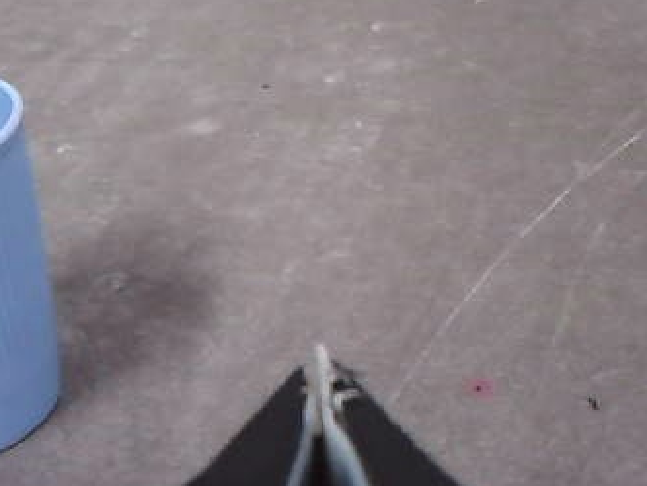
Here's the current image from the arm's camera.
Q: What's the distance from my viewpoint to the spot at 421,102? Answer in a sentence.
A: Its depth is about 47.5 centimetres.
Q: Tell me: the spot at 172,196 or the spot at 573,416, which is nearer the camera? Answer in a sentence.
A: The nearer one is the spot at 573,416.
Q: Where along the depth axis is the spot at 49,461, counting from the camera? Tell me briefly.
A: 28.5 centimetres.
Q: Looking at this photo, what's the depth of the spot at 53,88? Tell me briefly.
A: Roughly 52.3 centimetres from the viewpoint.
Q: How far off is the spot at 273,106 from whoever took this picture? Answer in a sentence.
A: The depth is 48.4 centimetres.
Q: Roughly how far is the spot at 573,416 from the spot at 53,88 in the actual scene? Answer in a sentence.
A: I get 37.0 centimetres.
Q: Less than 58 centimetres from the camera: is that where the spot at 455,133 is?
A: Yes
